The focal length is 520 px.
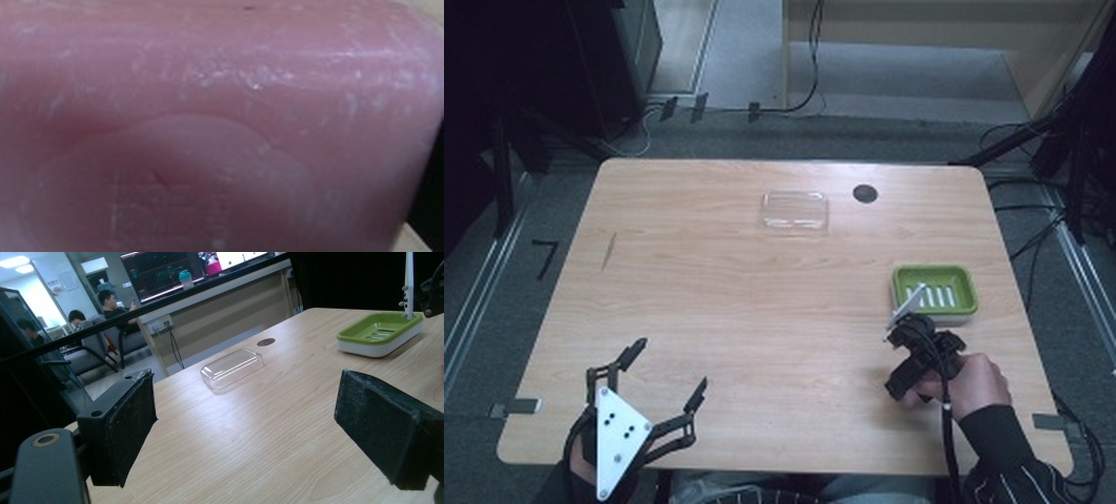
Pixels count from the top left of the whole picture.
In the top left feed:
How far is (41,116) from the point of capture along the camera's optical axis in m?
0.061

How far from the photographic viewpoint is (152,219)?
71mm

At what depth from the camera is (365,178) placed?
7.6cm

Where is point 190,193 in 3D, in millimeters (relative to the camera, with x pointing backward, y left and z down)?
(-70, 4, 9)

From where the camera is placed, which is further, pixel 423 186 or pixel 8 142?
pixel 423 186

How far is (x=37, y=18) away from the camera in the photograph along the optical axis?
5.8cm

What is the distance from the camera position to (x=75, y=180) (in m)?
0.066

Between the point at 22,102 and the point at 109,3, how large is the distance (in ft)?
0.053

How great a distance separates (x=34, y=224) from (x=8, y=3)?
0.030 metres

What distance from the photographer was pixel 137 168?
0.219 feet

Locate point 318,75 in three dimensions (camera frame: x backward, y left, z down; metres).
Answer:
(-0.066, -0.011, -0.006)

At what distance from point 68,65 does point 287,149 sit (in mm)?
30

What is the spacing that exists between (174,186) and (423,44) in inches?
1.43

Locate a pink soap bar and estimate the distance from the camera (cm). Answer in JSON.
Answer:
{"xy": [166, 155], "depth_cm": 6.6}

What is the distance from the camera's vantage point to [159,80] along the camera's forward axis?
6.1 cm

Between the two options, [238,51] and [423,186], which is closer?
[238,51]

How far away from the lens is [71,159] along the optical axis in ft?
0.212
